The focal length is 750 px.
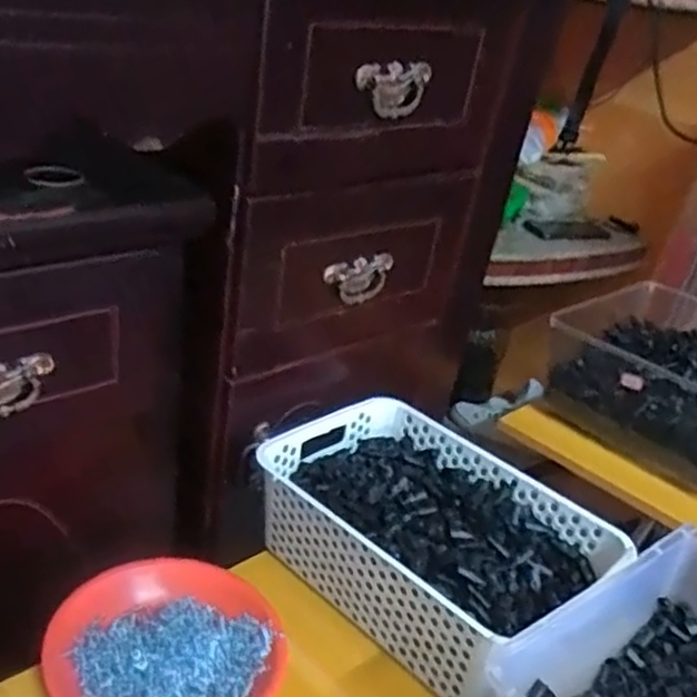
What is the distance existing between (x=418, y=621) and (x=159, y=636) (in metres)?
0.213

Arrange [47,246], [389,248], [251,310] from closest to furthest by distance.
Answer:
[47,246] < [251,310] < [389,248]

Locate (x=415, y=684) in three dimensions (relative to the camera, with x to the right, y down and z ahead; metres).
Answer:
(0.057, 0.288, 0.616)

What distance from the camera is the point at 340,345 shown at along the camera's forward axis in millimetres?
792

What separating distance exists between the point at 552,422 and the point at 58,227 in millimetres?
727

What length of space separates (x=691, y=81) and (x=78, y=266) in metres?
1.323

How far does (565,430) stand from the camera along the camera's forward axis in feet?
3.402

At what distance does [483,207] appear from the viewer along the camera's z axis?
868 millimetres

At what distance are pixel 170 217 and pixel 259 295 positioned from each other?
12.2 cm

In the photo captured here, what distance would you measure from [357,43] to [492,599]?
46.3 cm

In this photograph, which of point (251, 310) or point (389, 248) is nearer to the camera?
point (251, 310)

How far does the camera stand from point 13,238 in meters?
0.510

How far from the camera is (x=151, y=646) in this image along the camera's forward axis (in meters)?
0.571

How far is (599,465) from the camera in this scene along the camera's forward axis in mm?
1009

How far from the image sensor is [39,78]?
0.467m

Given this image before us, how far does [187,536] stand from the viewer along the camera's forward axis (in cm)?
76.4

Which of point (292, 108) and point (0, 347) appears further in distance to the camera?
point (292, 108)

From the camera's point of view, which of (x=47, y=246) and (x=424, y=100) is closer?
(x=47, y=246)

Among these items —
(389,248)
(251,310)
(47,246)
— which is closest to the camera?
(47,246)

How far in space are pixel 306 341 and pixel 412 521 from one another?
0.208m

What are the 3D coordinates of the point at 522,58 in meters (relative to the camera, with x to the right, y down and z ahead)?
(0.167, -0.280, 0.793)

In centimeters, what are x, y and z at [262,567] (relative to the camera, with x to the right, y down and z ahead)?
(-8.6, 21.6, 70.8)

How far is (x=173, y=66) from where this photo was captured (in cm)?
52.3
